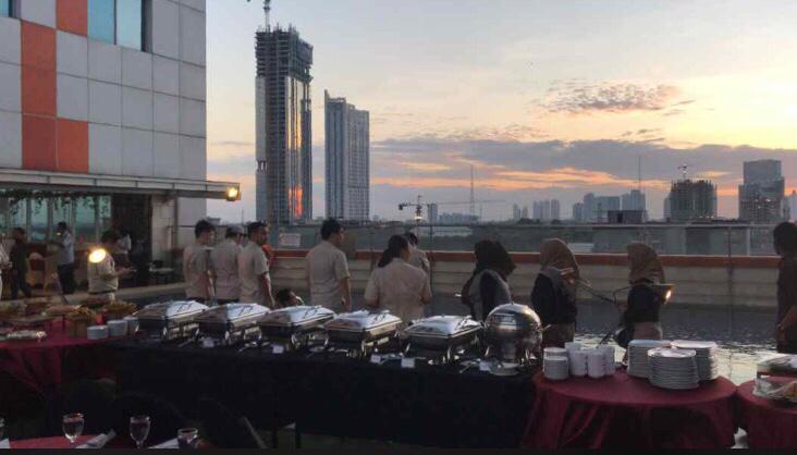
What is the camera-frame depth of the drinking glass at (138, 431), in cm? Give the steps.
Opposite edges: (139, 414), (139, 448)
Actual span parallel to the image plane ≈ 13.6 cm
Span in the image = 448 − 414 = 34 px
Focal length ≈ 660 px
Distance from the camera = focal length × actual span ÷ span in the image = 660 × 13.6 ÷ 34 = 264.0 cm
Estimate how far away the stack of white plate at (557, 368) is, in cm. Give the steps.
Opposite edges: (542, 368), (569, 368)
Actual span parallel to the image plane ≈ 14.2 cm
Span in the image = 569 − 542 = 27 px
Distance from the camera = focal length × actual span ÷ span in the image = 660 × 14.2 ÷ 27 = 347.1 cm
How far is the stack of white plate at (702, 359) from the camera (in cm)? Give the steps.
Opposite edges: (677, 339), (711, 380)
Actual span parallel to the image plane ≈ 26.9 cm
Span in the image = √((711 − 677)² + (380 − 339)²) = 53 px
Distance from the camera = focal length × actual span ÷ span in the image = 660 × 26.9 ÷ 53 = 335.0 cm
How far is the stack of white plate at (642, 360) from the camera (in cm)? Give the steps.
Opposite edges: (628, 345), (669, 345)
Actual span parallel to the image plane ≈ 21.4 cm
Span in the image = 669 − 628 = 41 px
Distance from the camera = focal length × actual span ÷ span in the image = 660 × 21.4 ÷ 41 = 344.5 cm
